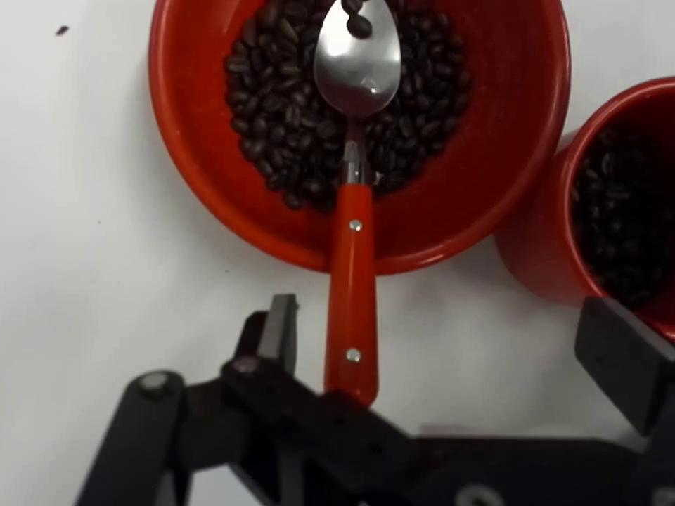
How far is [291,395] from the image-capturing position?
4.13 inches

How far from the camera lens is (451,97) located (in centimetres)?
24.4

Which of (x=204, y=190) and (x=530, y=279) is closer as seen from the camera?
(x=204, y=190)

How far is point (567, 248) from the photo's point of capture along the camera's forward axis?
0.17 metres

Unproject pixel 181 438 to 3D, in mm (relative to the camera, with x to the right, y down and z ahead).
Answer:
(-30, 36, 100)

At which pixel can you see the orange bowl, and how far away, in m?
(499,113), 0.226 m

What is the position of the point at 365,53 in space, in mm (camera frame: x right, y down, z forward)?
(13, -91, 235)

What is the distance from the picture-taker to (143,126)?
247 millimetres

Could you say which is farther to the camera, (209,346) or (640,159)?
(209,346)

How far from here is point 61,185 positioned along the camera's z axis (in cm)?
24.5

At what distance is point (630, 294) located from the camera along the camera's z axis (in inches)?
8.66

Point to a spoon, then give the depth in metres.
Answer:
(354, 295), 0.168 metres

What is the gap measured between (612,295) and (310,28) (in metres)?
0.18

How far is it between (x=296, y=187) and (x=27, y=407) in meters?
0.16

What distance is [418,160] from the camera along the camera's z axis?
24.5 centimetres

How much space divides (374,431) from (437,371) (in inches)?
6.57

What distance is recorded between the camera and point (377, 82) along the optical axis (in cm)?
23.5

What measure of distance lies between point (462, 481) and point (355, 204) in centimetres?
12.4

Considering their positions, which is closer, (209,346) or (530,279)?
(530,279)
